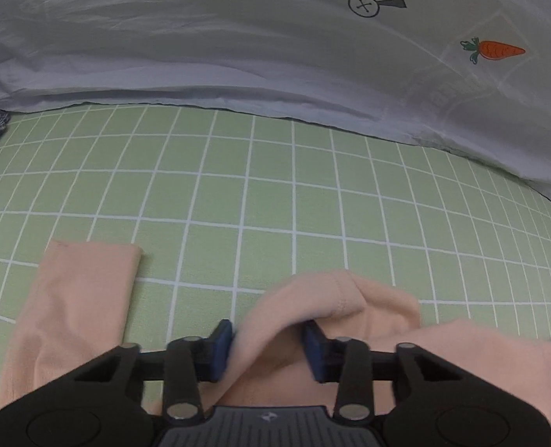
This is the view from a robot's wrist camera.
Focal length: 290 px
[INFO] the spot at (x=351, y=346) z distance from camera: 9.4 cm.
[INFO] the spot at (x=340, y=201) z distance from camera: 23.9 cm.
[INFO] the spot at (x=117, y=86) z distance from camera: 26.4 cm.
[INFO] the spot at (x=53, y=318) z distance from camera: 15.2 cm.
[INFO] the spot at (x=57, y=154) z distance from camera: 23.0 cm.
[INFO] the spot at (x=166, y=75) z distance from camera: 27.1 cm.
